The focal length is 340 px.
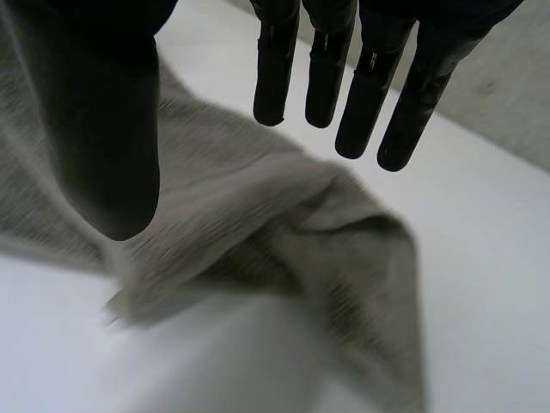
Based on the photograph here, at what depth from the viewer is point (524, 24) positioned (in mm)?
505

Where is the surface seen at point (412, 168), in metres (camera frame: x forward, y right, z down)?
(0.407, 0.169, -0.043)

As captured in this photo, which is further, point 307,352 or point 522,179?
point 522,179

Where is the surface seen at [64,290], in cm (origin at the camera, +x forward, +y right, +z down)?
(17.4, -10.8, 4.5)

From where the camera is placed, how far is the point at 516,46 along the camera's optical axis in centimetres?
51.9

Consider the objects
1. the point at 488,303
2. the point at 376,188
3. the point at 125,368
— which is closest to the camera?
the point at 125,368

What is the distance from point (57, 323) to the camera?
0.16 metres

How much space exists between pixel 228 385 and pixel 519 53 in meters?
0.63

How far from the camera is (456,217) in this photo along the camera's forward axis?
348mm

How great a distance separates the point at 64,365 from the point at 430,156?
0.45 metres

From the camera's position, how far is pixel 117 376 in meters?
0.15

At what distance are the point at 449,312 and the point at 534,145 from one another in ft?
1.53

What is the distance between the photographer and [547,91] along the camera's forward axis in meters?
0.52

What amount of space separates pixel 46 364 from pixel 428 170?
410 millimetres

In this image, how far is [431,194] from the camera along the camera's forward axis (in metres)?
0.37

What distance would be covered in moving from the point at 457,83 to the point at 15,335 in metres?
0.67

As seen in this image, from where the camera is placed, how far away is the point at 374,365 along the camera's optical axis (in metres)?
0.20

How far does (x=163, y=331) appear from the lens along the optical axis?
6.77 inches

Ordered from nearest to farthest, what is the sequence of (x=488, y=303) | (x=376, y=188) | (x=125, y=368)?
(x=125, y=368) < (x=488, y=303) < (x=376, y=188)

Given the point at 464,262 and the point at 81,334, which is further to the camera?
the point at 464,262

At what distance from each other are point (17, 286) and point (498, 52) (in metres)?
0.67

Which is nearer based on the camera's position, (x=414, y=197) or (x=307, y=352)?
(x=307, y=352)

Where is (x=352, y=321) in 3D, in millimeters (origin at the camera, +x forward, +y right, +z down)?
(209, 50, 73)
